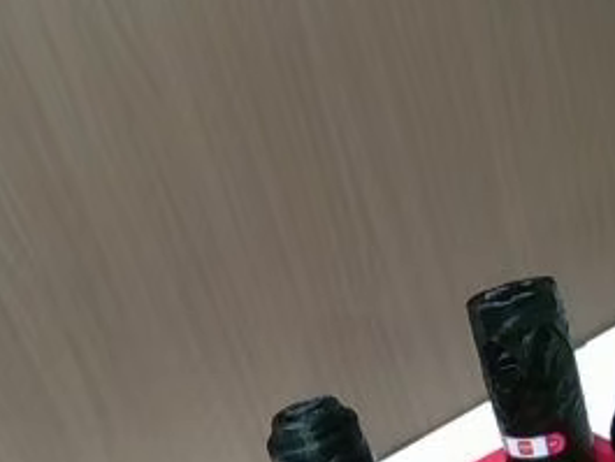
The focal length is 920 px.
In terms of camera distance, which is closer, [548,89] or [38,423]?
[38,423]

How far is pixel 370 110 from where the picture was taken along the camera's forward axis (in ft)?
1.988

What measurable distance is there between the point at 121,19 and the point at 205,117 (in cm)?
7.4

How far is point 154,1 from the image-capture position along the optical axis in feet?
1.763

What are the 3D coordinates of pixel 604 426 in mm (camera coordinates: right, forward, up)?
(199, 601, -131)

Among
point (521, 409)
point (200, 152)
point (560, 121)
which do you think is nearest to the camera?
point (521, 409)

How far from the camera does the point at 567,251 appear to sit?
0.696 metres

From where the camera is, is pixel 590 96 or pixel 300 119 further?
pixel 590 96

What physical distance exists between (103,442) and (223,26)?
0.865ft

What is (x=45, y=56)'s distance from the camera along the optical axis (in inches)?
20.34

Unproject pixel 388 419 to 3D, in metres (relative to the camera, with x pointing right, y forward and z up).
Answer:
(0.058, 0.649, -0.135)

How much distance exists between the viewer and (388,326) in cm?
63.7

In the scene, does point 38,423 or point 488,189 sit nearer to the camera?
point 38,423

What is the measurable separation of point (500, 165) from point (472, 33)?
9.6cm

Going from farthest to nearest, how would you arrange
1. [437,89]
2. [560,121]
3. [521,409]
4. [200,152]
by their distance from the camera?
[560,121]
[437,89]
[200,152]
[521,409]

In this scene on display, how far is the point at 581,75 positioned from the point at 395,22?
163 millimetres

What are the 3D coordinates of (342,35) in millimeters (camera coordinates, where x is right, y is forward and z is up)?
(23, 590, 124)

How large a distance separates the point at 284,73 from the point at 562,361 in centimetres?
25.5

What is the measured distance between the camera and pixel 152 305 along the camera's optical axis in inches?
22.16

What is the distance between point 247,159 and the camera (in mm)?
575

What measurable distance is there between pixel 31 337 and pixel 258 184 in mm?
165

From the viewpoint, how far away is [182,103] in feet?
1.813

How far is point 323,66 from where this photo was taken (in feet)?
1.928
